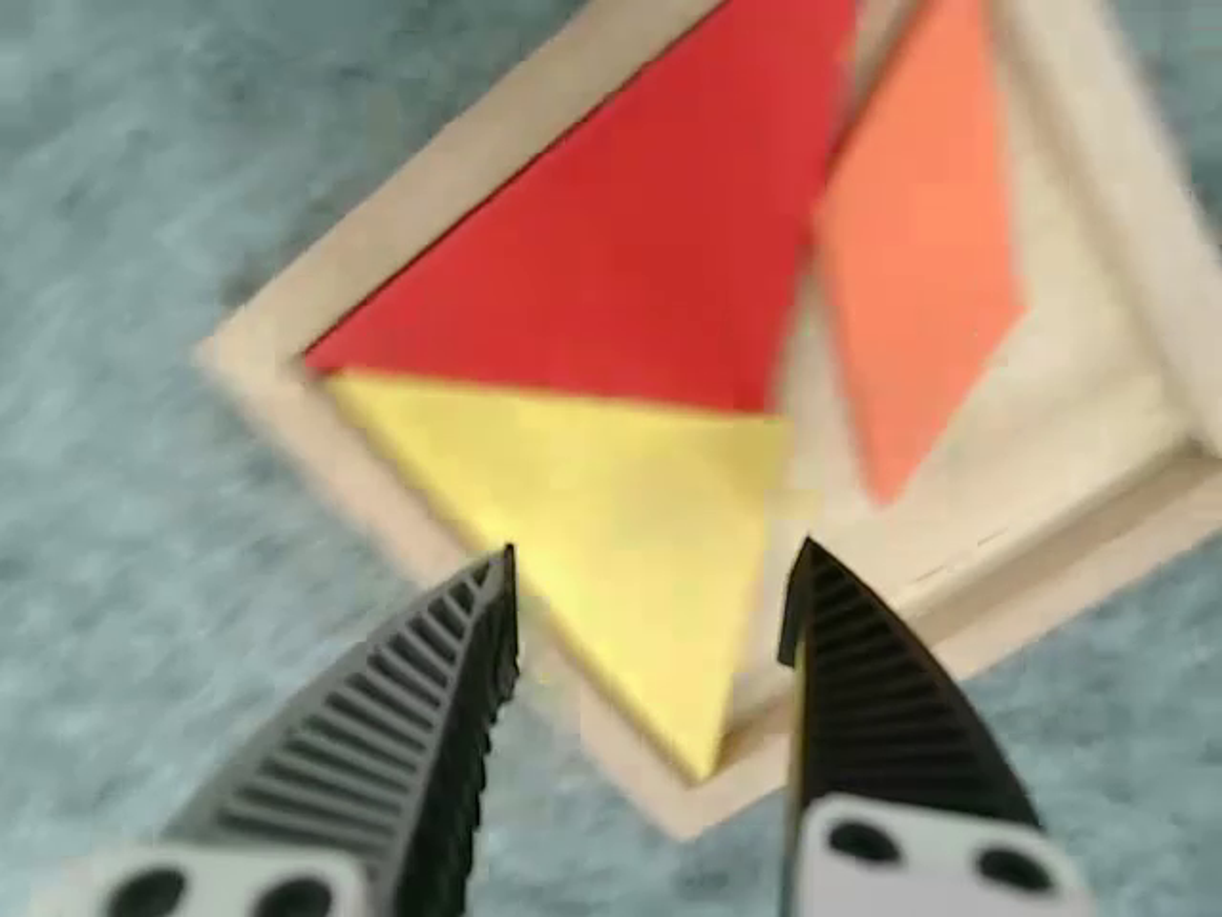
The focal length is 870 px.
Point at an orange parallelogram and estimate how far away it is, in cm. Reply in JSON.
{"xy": [917, 251], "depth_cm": 12.6}
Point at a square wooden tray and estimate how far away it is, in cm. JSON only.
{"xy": [239, 365], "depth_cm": 12.7}
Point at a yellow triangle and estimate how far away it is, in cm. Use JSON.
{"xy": [611, 518], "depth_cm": 13.5}
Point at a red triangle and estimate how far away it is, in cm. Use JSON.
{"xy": [631, 251], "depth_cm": 12.1}
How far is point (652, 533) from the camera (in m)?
0.137
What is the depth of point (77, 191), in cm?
12.0
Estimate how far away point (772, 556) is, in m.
0.146
